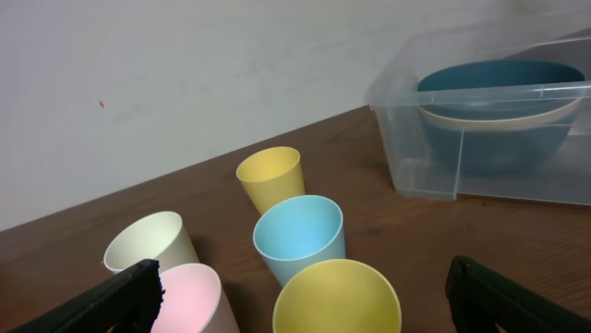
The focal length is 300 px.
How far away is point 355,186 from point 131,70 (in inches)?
18.12

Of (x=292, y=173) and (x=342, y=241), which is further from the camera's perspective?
(x=292, y=173)

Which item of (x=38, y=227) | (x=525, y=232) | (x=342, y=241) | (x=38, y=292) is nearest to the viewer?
(x=342, y=241)

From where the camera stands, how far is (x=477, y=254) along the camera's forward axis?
286 mm

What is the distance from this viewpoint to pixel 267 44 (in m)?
0.585

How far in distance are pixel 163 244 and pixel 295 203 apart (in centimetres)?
16.4

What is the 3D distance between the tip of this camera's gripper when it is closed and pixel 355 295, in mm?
145

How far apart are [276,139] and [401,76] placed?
0.314m

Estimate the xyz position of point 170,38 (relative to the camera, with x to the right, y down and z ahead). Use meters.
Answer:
(-0.233, -0.236, 0.546)

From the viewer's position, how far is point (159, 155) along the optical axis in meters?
0.633

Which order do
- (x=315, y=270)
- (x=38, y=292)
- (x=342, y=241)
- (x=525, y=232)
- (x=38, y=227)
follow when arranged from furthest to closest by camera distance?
1. (x=38, y=227)
2. (x=38, y=292)
3. (x=525, y=232)
4. (x=342, y=241)
5. (x=315, y=270)

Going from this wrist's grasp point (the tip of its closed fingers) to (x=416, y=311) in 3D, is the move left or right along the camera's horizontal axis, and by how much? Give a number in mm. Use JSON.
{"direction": "right", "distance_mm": 103}

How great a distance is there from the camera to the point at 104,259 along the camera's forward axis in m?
0.283

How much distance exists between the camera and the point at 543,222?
0.297 meters

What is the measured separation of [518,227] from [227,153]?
530mm

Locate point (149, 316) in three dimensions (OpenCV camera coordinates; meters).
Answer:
(-0.044, 0.044, 0.088)

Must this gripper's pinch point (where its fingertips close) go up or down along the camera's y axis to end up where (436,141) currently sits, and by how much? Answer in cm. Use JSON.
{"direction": "up", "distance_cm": 6.1}

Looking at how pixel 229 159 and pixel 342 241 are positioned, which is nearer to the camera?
pixel 342 241

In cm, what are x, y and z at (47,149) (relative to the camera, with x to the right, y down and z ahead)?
(-49.0, -3.5, 58.1)

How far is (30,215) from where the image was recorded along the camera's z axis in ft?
2.059

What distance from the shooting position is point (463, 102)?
275 millimetres

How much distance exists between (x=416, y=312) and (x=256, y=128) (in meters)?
0.489

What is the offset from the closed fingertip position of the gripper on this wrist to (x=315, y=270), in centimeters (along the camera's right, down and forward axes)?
(1.4, 4.0, 11.9)

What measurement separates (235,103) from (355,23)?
0.294m

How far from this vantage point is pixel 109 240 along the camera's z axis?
1.568 ft

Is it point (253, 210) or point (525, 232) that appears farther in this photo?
point (253, 210)

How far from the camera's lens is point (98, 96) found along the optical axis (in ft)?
1.842
